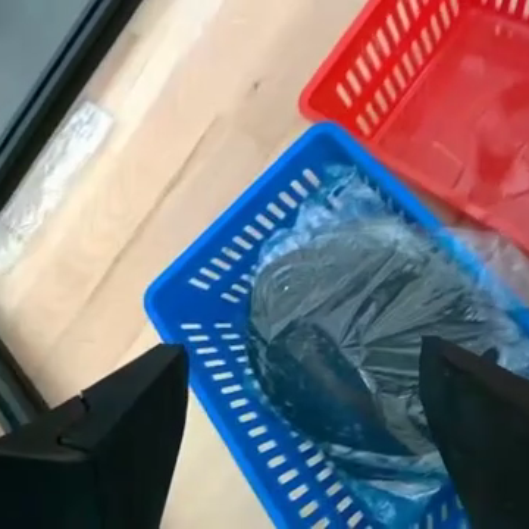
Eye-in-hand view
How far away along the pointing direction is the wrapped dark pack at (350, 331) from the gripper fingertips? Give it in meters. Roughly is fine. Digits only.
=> 0.05
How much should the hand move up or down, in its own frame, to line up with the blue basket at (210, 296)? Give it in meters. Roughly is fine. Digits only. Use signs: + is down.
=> 0.03
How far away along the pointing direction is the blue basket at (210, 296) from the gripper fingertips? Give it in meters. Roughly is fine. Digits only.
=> 0.10
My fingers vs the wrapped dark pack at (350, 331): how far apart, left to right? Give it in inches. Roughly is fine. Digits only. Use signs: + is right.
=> 1
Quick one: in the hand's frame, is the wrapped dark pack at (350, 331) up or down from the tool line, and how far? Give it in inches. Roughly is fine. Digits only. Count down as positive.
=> 1
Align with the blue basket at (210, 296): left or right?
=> left
